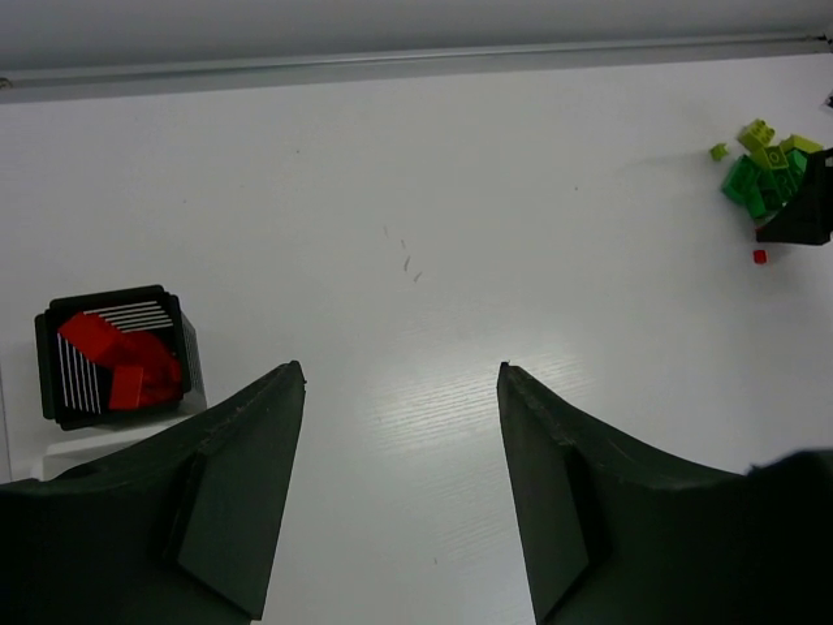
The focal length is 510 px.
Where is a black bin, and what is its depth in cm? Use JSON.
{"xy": [76, 384], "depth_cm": 35.2}
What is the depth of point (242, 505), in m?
0.101
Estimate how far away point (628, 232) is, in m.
0.585
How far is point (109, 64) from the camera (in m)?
0.490
